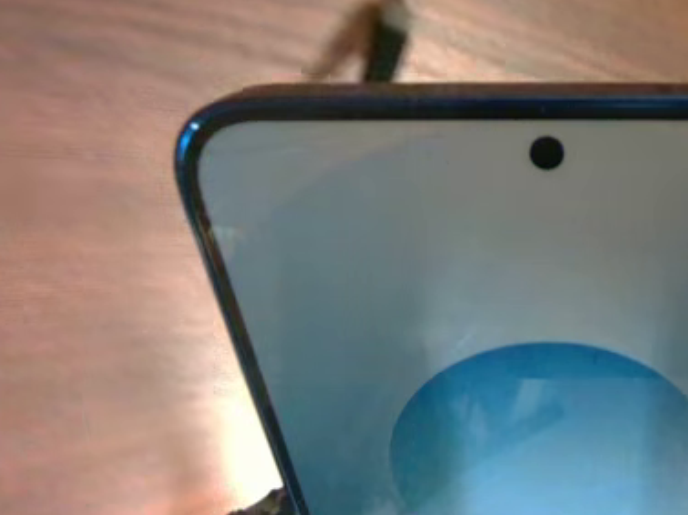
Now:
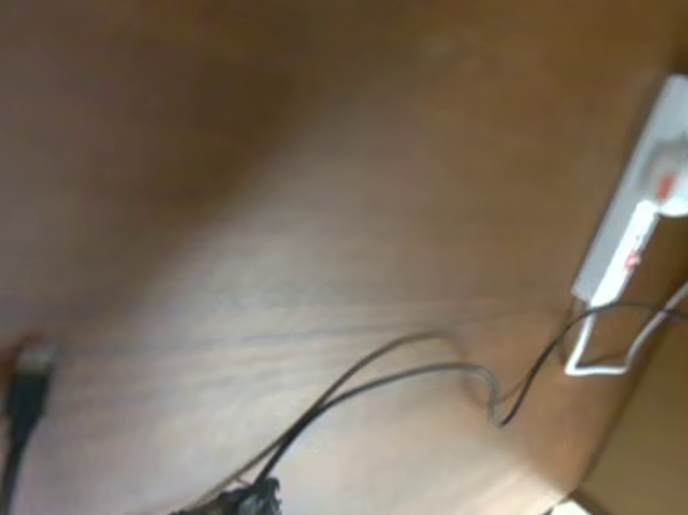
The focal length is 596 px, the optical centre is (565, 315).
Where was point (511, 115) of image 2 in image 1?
out of view
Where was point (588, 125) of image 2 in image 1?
out of view
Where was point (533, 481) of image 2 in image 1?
out of view
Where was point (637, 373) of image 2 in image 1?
out of view
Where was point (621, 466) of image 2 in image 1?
out of view
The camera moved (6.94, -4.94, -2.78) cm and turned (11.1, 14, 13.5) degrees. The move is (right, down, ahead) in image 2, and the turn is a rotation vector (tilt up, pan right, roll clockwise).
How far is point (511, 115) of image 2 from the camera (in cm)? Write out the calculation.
Match in image 1: out of view, so can't triangulate
Depth ≈ 33.9 cm
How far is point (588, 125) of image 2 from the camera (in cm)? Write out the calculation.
Match in image 1: out of view, so can't triangulate
Depth ≈ 41.5 cm
